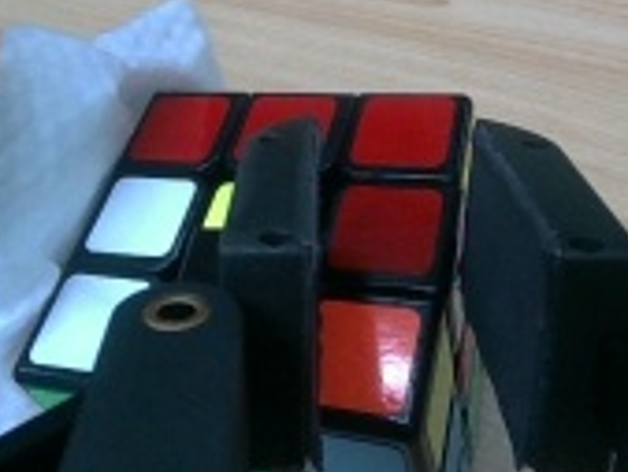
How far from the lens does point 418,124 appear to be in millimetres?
105

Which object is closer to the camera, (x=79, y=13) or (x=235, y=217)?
(x=235, y=217)

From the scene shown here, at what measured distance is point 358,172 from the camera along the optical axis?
10.1 centimetres

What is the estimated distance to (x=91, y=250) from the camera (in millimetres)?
103

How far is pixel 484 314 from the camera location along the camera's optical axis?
0.303 ft

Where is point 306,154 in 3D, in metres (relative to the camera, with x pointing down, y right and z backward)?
(-0.009, -0.001, -0.090)

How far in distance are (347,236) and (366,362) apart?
0.02 meters

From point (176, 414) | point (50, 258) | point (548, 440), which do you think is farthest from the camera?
point (50, 258)

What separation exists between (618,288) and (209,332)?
0.118 ft

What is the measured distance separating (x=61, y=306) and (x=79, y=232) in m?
0.01

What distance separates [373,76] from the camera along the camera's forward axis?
0.21 meters

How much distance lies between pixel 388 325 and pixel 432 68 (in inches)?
5.37

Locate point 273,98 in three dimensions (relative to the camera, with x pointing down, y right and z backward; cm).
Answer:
(-2.1, -0.6, -12.0)

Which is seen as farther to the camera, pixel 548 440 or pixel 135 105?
pixel 135 105

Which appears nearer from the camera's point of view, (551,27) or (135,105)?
(135,105)

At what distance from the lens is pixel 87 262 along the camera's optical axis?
10.2 centimetres

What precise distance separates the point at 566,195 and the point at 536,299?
1.2 cm

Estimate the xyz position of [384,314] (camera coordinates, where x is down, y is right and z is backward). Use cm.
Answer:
(0.8, 0.8, -9.0)

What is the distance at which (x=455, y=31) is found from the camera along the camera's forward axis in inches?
8.61

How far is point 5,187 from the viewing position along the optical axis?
3.95 inches

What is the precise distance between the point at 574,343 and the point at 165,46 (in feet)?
0.27

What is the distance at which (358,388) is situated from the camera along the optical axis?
86 millimetres

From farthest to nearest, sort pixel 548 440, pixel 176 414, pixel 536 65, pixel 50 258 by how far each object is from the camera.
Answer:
1. pixel 536 65
2. pixel 50 258
3. pixel 548 440
4. pixel 176 414
